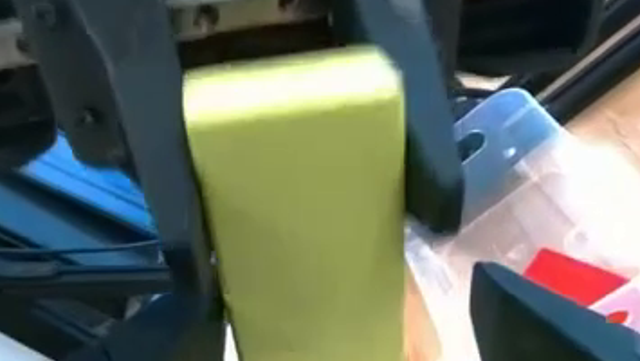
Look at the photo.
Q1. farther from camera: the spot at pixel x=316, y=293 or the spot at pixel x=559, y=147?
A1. the spot at pixel x=559, y=147

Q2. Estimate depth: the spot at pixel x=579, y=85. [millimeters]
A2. 479 millimeters

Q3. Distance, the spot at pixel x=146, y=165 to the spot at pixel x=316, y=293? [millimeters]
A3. 37 millimeters

